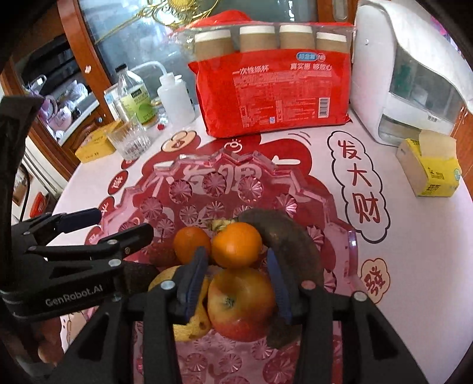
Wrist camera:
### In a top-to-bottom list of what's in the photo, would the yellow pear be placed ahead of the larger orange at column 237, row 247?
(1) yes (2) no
(2)

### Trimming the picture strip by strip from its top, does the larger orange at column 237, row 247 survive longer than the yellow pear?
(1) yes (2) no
(2)

